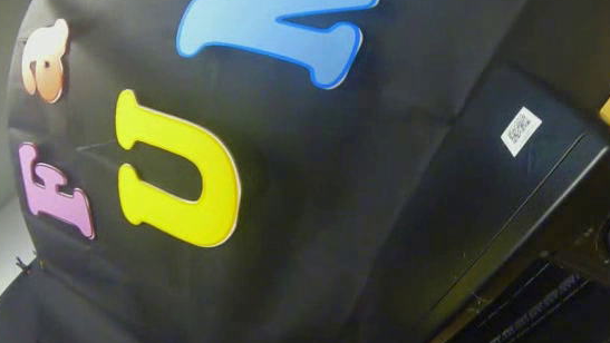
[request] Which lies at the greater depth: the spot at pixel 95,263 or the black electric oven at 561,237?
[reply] spot at pixel 95,263
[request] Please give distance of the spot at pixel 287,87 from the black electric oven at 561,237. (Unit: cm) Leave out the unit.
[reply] 45.3
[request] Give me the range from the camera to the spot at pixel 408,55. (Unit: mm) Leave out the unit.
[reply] 450
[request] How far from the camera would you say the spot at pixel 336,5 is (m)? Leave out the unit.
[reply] 0.455
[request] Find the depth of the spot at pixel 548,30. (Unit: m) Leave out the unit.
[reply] 0.359
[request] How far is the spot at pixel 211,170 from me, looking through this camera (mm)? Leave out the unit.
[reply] 615
